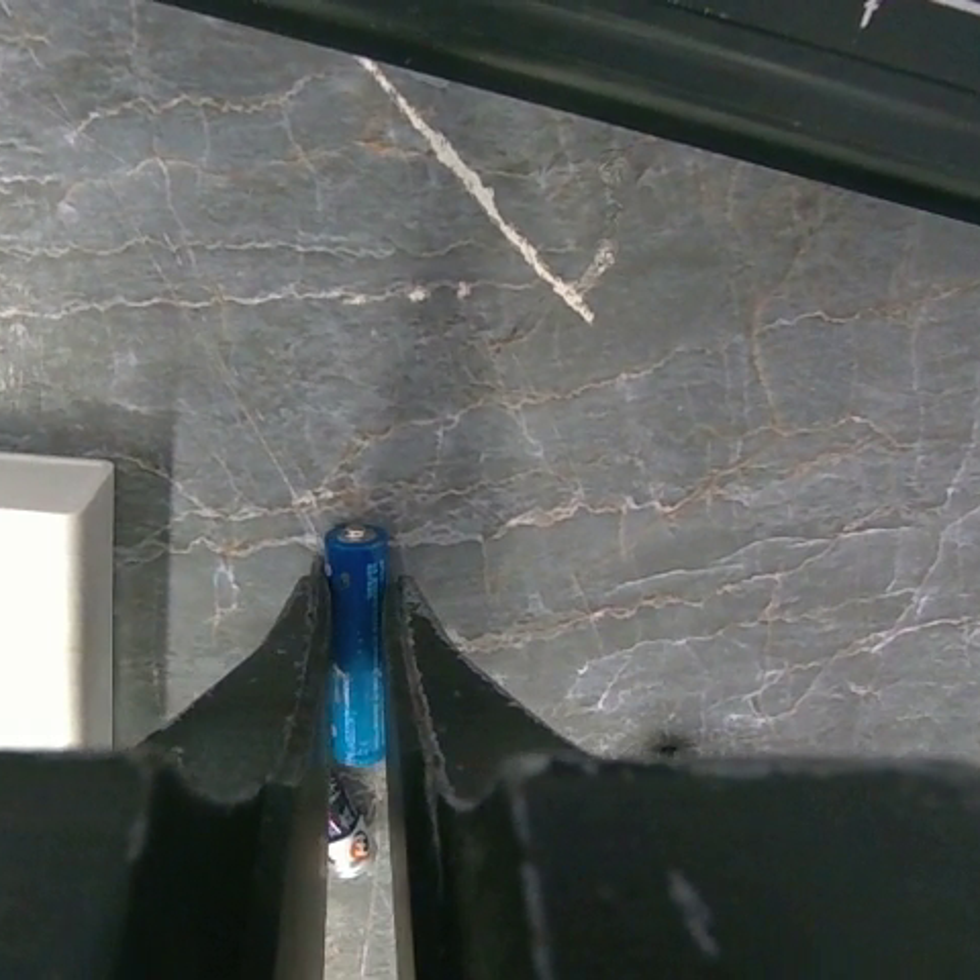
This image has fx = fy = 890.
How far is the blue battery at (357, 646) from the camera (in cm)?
15.1
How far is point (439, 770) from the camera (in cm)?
7.2
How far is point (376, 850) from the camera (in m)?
0.172
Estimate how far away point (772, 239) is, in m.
0.137
